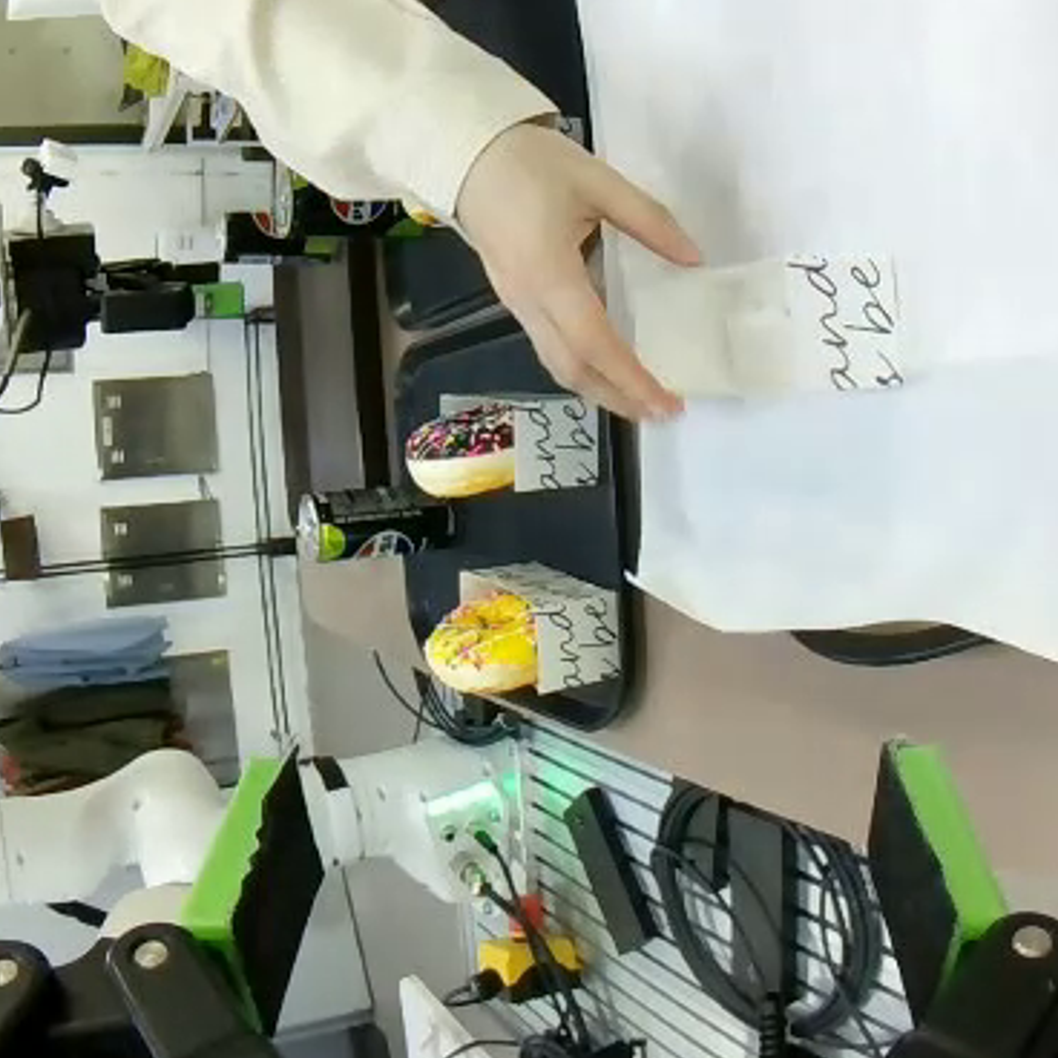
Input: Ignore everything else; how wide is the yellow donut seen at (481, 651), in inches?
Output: About 2.1 inches across.
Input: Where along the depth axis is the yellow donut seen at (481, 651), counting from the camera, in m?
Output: Close to 0.588 metres.
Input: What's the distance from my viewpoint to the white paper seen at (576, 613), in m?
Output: The white paper seen at (576, 613) sits about 0.571 metres away.
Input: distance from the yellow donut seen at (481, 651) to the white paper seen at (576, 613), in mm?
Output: Somewhere around 60 millimetres.
